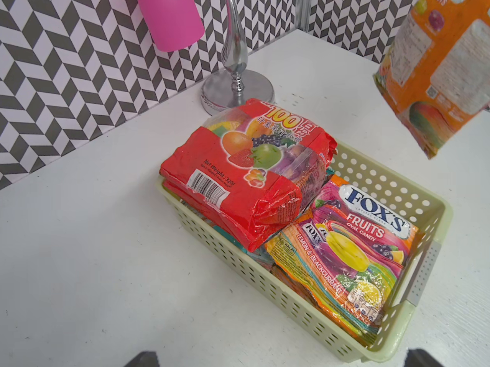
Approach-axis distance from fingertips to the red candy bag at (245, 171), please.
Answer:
20.5 cm
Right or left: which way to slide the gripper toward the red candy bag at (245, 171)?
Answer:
left
